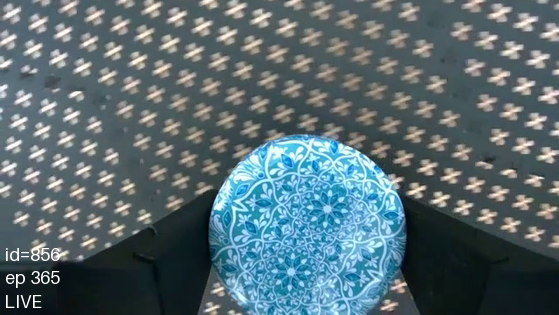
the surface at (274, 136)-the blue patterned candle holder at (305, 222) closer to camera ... The blue patterned candle holder at (305, 222)
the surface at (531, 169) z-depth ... 12.4 cm
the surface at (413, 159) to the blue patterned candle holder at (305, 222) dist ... 6.9 cm
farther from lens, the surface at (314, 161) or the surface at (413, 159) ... The surface at (413, 159)
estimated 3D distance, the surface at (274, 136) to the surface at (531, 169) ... 11.5 cm
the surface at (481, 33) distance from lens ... 11.7 cm
